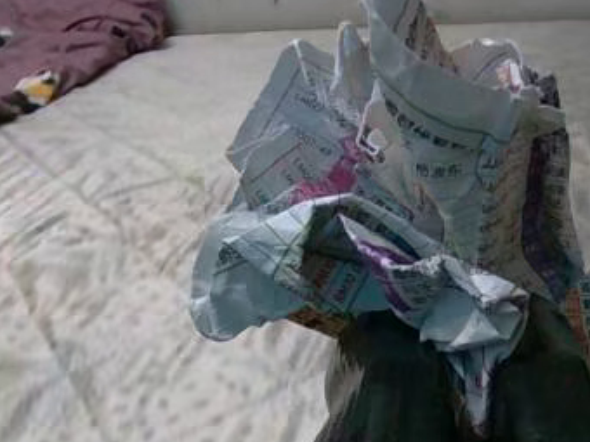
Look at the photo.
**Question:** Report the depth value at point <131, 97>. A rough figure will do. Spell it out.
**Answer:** one hundred six centimetres

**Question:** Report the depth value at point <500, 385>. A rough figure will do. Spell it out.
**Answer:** seven centimetres

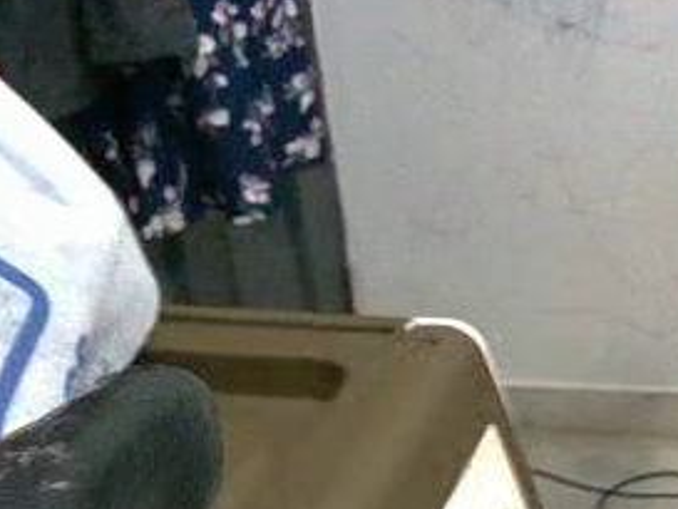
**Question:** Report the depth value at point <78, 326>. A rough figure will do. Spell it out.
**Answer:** thirty-one centimetres

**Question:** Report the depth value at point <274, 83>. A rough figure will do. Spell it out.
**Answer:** one hundred fifteen centimetres

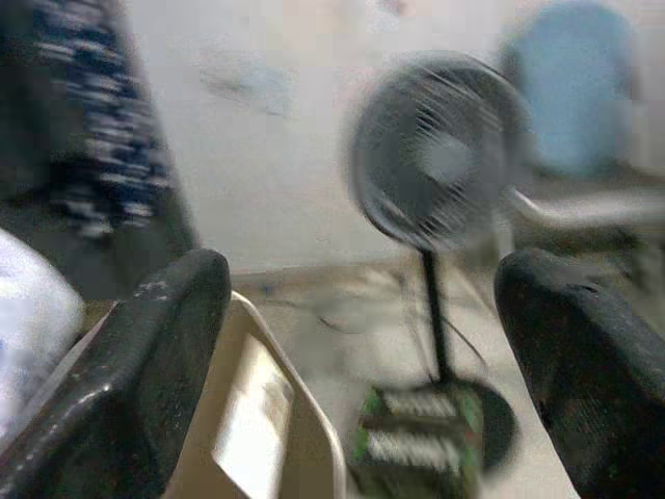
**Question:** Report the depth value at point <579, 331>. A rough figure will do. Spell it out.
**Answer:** seven centimetres

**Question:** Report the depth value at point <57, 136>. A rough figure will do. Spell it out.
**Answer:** seventy-five centimetres

